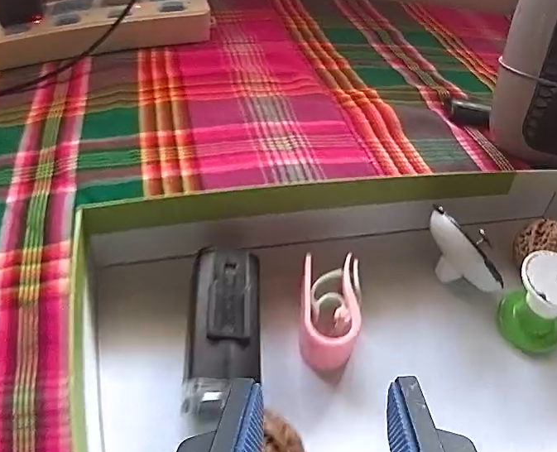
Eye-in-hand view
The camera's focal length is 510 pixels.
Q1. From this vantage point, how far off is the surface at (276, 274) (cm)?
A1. The camera is 21.9 centimetres from the surface at (276, 274).

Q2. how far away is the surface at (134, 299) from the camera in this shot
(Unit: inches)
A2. Maybe 8.0 inches.

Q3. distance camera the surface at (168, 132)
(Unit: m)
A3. Somewhere near 0.290 metres.

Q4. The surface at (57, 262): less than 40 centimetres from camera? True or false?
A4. True.

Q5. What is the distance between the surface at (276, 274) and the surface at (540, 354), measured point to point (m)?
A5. roughly 0.122 metres

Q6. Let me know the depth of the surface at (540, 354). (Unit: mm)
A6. 197 millimetres or so.

